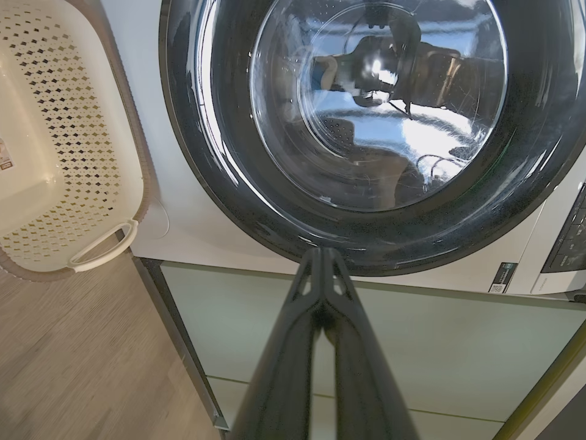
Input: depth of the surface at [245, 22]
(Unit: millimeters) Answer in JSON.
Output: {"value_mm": 342}
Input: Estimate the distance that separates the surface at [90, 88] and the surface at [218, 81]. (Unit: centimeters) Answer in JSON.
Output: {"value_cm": 19.0}
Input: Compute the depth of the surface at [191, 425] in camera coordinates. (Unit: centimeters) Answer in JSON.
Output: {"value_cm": 95.9}
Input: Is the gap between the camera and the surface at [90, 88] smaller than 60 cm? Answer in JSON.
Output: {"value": true}
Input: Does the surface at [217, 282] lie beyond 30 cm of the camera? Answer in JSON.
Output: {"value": true}
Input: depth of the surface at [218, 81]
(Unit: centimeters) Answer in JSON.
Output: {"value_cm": 37.5}
